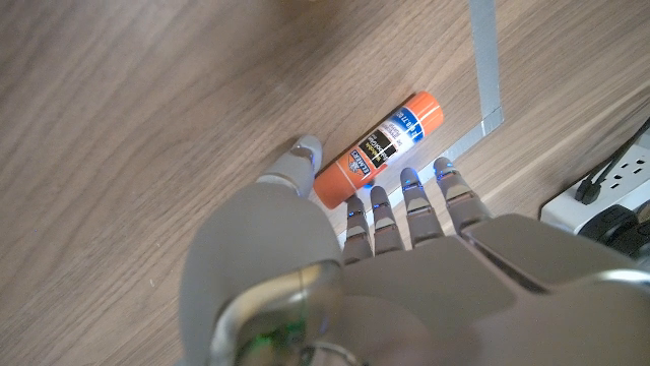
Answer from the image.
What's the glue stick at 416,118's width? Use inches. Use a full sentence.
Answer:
The glue stick at 416,118 is approximately 1.0 in in width.
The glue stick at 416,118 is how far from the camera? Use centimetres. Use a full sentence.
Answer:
The glue stick at 416,118 appears at a camera distance of 15.7 cm.
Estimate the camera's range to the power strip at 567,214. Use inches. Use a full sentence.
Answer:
In camera coordinates, the power strip at 567,214 has a depth of 12.2 in.
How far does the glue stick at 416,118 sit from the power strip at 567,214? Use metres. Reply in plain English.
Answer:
Straight-line distance, the power strip at 567,214 to the glue stick at 416,118: 0.316 m.
